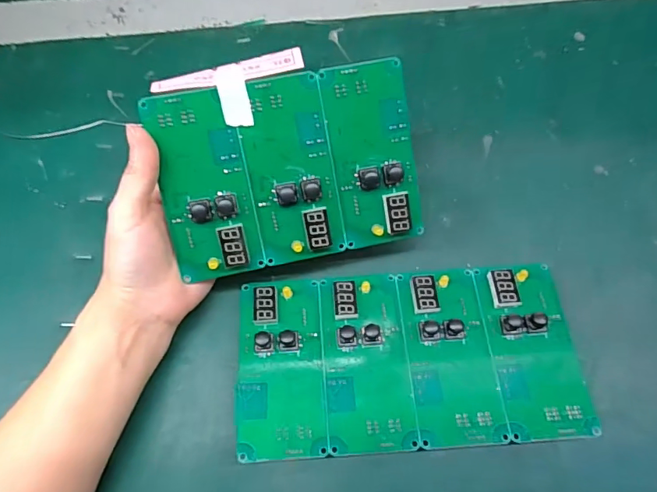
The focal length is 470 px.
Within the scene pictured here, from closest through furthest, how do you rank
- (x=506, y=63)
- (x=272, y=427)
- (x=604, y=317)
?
(x=272, y=427)
(x=604, y=317)
(x=506, y=63)

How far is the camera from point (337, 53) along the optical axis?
0.375m

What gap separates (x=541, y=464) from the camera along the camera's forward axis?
0.266m

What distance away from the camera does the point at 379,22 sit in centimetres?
38.6

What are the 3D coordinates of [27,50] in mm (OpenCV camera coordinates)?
(-248, -161, 384)

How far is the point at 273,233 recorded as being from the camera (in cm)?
27.9

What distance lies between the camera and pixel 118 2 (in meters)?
0.399

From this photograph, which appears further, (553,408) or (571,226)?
(571,226)

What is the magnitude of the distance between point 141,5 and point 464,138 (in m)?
0.293

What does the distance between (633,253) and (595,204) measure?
0.134 ft

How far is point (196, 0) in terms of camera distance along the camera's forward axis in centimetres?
39.6

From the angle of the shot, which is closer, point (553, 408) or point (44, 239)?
point (553, 408)

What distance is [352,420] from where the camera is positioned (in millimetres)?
262

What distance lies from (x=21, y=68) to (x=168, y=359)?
27.6 centimetres

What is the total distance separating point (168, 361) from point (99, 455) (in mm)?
61

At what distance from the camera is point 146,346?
26.4cm

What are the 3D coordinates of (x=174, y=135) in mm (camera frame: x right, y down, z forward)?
(-86, -61, 260)

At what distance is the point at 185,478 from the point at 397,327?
15.2cm

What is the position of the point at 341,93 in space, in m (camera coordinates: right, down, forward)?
(0.008, -0.089, 0.269)

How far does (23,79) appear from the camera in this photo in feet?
1.226

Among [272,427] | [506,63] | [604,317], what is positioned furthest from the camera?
[506,63]

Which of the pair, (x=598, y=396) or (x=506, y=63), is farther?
(x=506, y=63)

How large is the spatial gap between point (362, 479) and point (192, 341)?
132 millimetres
